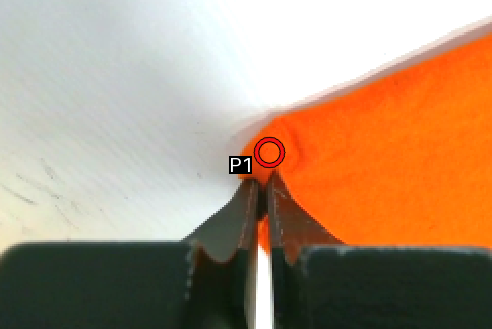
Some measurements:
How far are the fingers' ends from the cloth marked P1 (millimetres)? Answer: 18
